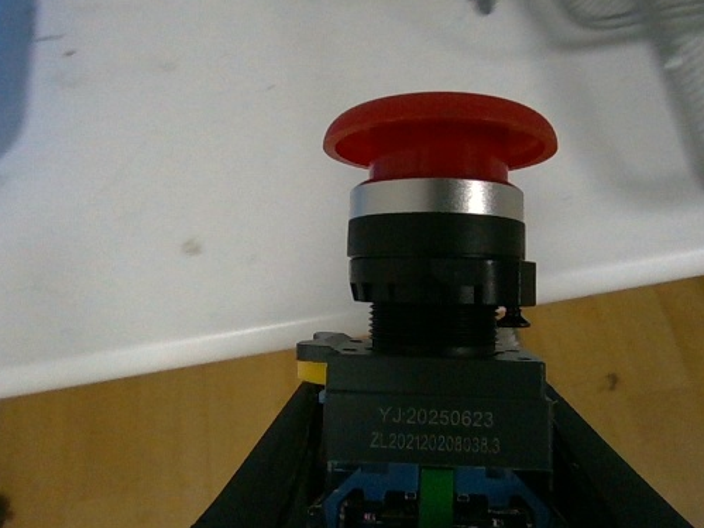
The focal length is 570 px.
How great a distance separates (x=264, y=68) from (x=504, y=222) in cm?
27.2

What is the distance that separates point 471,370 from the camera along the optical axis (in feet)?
0.246

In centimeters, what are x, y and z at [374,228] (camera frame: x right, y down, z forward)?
(0.3, -0.5, 8.1)

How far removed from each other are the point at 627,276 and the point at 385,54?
17.8 centimetres

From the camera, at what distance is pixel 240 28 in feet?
1.094

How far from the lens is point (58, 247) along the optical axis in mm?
282

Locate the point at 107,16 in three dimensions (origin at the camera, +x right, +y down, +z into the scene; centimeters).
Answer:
(-14.8, -15.0, 34.1)

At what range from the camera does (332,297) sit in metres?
0.266

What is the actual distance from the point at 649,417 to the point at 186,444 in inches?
29.45

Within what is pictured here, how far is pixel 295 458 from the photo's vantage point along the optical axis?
74 mm

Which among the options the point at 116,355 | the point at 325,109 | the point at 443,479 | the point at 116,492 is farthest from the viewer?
the point at 116,492

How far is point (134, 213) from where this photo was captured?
288 millimetres

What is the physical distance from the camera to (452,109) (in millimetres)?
76

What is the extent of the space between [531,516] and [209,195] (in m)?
0.246

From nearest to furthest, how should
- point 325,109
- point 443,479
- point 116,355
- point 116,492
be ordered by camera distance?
point 443,479 < point 116,355 < point 325,109 < point 116,492

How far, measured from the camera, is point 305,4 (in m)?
0.339

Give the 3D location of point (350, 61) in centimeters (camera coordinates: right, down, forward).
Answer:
(-0.1, -11.6, 32.0)

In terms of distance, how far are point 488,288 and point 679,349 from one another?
0.999m

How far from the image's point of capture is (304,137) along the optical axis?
0.302 meters

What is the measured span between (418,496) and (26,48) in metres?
0.363

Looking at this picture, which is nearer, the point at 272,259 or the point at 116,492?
the point at 272,259

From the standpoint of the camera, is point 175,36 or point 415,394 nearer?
point 415,394
